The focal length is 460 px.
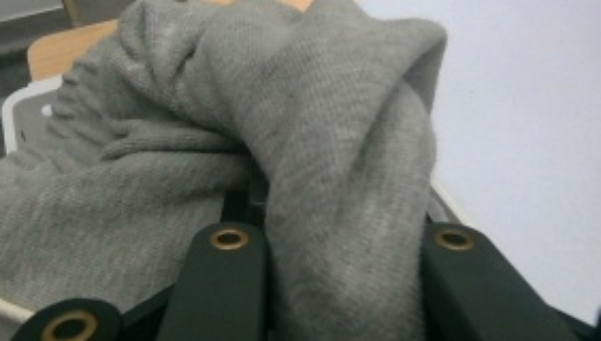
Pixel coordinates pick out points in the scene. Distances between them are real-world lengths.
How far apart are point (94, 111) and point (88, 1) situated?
5.438ft

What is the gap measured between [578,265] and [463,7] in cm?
30.4

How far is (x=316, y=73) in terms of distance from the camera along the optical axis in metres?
0.08

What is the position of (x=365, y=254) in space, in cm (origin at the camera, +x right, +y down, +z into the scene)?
(1.0, 1.3, 7.4)

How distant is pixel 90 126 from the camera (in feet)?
0.48

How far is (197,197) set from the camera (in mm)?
119

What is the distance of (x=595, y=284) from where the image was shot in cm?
32.0

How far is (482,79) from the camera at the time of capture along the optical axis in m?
0.44

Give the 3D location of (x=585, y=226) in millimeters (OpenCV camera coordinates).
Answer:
(205, 40, 347)

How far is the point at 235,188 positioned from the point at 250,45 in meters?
0.04

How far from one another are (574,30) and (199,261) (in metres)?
0.54

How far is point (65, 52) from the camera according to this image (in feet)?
1.51

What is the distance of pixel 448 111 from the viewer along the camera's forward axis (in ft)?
1.34

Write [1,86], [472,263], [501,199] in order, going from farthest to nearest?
[1,86], [501,199], [472,263]

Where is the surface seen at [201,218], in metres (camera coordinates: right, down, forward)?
(-0.026, 0.012, 0.119)

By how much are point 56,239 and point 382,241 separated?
3.10 inches

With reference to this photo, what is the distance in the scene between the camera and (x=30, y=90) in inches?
10.84

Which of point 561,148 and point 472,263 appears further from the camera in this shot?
point 561,148

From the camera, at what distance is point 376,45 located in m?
0.08

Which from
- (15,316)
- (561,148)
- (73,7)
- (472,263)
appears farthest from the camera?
(73,7)

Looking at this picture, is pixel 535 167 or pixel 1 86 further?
pixel 1 86

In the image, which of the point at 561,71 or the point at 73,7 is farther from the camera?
the point at 73,7

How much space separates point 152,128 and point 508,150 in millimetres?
335
